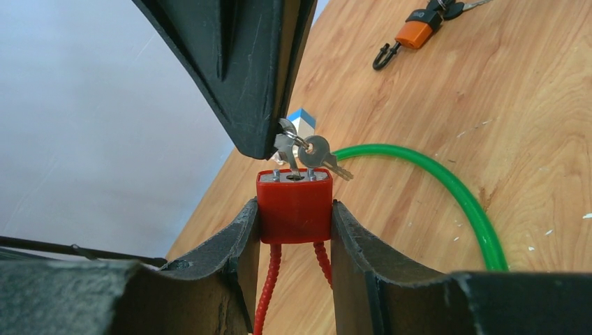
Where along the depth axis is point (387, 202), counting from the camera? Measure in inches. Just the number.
11.1

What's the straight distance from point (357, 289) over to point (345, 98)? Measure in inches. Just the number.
15.0

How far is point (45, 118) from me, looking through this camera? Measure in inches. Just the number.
19.0

